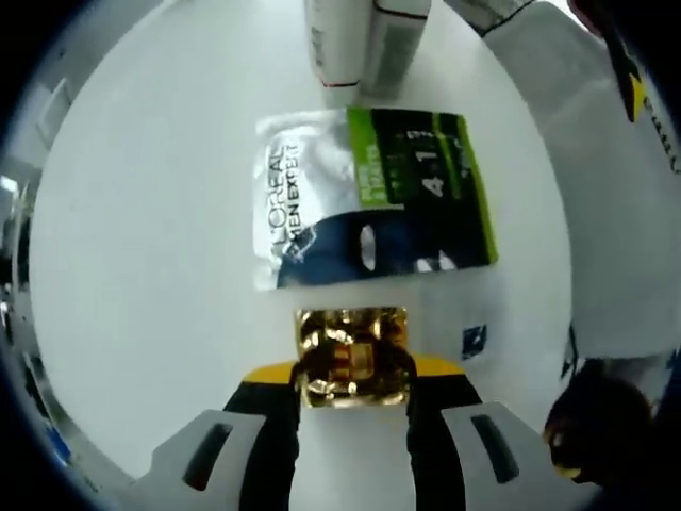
For this photo, is the point at 265,137 or the shiny gold jar seen at 352,351 closer to the camera?
The shiny gold jar seen at 352,351
Measure the straight-line distance from the point at 528,266 to the point at 305,446.
Roughly 218 mm
What's the depth of the point at 279,405 in this frame?
Roughly 65 mm
How far away does the point at 528,266 sit from the point where this was shot?
Roughly 137 mm
How far away from the viewer does the point at 305,446 sit?
Roughly 118 mm
From this vantage point, how far off is the point at 316,309?
Roughly 128 mm
